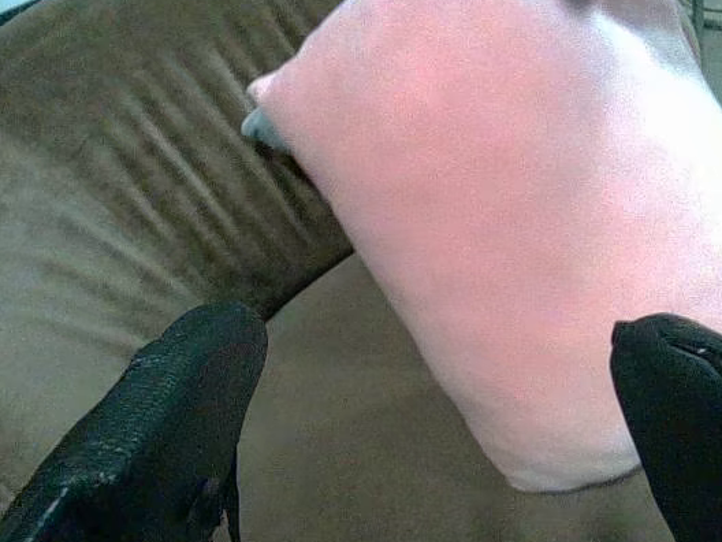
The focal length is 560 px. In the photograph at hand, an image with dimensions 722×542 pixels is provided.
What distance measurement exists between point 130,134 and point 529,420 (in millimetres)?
478

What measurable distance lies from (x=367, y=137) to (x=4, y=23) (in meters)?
0.477

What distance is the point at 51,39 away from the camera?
570 millimetres

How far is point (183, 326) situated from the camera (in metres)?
0.088

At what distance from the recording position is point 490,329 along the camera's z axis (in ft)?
1.192

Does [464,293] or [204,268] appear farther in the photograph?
[204,268]

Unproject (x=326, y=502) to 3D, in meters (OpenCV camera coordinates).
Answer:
(-0.030, 0.203, 0.482)

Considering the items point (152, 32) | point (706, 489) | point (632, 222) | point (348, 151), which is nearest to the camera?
point (706, 489)

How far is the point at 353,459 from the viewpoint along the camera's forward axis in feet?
1.652

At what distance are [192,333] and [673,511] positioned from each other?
3.03 inches

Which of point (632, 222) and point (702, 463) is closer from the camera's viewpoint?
point (702, 463)

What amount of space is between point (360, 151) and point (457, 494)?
0.289m

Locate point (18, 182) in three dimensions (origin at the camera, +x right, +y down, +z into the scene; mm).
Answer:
(-325, -84, 548)

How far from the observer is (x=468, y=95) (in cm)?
35.4

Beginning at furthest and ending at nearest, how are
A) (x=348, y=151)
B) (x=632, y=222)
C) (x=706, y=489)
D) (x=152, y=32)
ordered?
1. (x=152, y=32)
2. (x=348, y=151)
3. (x=632, y=222)
4. (x=706, y=489)

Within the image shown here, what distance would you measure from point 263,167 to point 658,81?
0.405 metres

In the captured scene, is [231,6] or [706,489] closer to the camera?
[706,489]

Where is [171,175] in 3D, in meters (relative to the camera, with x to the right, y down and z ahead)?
(-0.200, -0.101, 0.607)

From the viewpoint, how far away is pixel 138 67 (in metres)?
0.585

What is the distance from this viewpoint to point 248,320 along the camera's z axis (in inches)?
3.76

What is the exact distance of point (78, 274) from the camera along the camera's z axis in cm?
57.1

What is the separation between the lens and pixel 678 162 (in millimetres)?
331

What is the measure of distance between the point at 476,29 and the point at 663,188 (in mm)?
152
